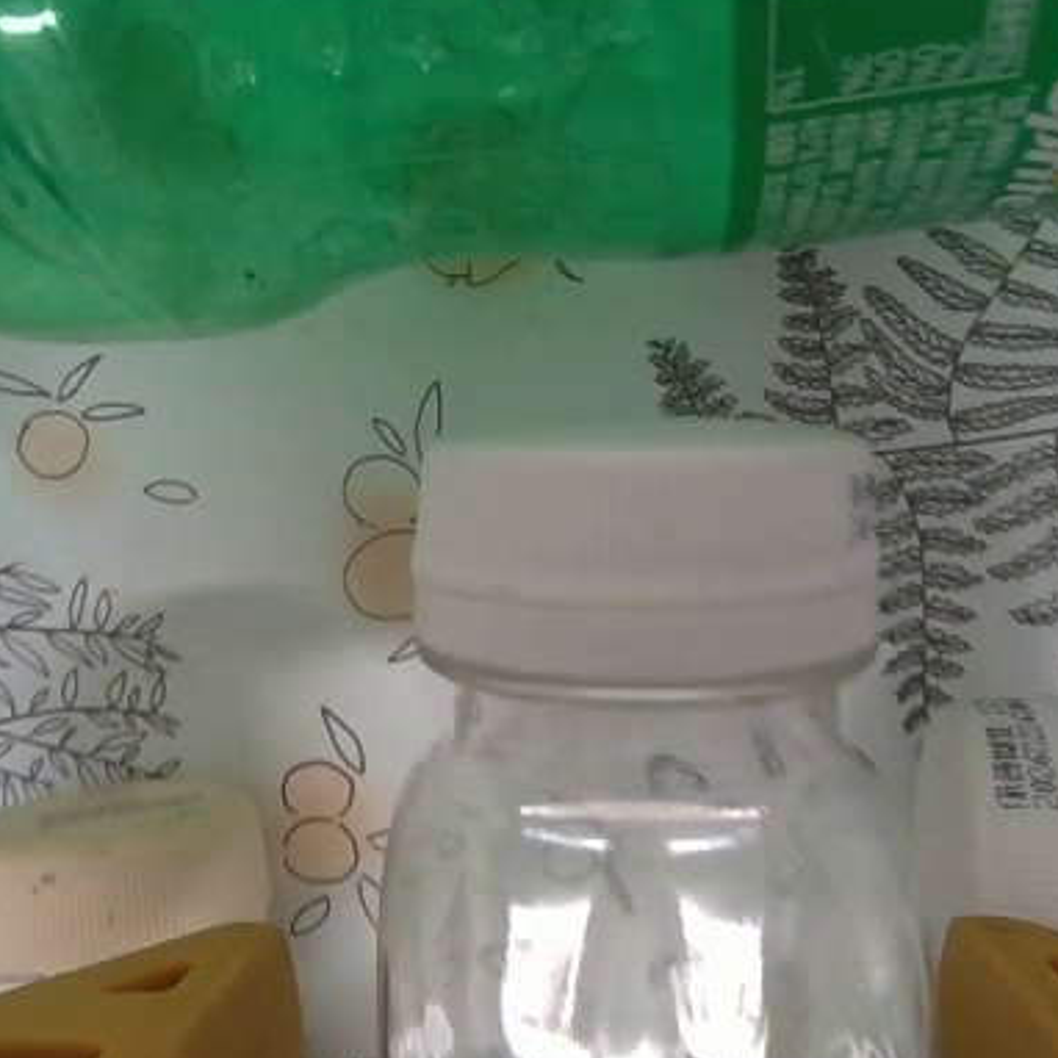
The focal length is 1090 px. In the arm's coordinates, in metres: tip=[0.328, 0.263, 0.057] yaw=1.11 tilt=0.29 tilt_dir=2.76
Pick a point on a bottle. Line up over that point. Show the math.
Bottle: pixel (655, 979)
Going straight down, the gripper lands at: (618, 979)
Gap right in the image ≈ 0.003 m
Gap up in the image ≈ 0.003 m
Image right, in the arm's axes = (cos(yaw), sin(yaw)) = (cos(1.11), sin(1.11)) = (0.445, 0.896)
Image up, in the arm's axes = (-sin(yaw), cos(yaw)) = (-0.896, 0.445)
Move = gap right × image right + gap up × image up = 0.003 × (0.445, 0.896) + 0.003 × (-0.896, 0.445) = (-0.001, 0.004) m
Target = tip + move = (0.328, 0.263) + (-0.001, 0.004) = (0.327, 0.267) m
Length of the move = √((-0.001)² + 0.004²) = 0.004 m
Already lined up (within 0.02 m)? 0.004 < 0.02, so yes
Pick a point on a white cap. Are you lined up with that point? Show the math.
White cap: pixel (674, 549)
Going straight down, the gripper lands at: (618, 979)
Gap right in the image ≈ 0.005 m
Gap up in the image ≈ 0.038 m
Image right, in the arm's axes = (cos(yaw), sin(yaw)) = (cos(1.11), sin(1.11)) = (0.445, 0.896)
Image up, in the arm's axes = (-sin(yaw), cos(yaw)) = (-0.896, 0.445)
Move = gap right × image right + gap up × image up = 0.005 × (0.445, 0.896) + 0.038 × (-0.896, 0.445) = (-0.032, 0.021) m
Target = tip + move = (0.328, 0.263) + (-0.032, 0.021) = (0.296, 0.284) m
Length of the move = √((-0.032)² + 0.021²) = 0.038 m
Lined up (within 0.02 m)? 0.038 ≥ 0.02, so no
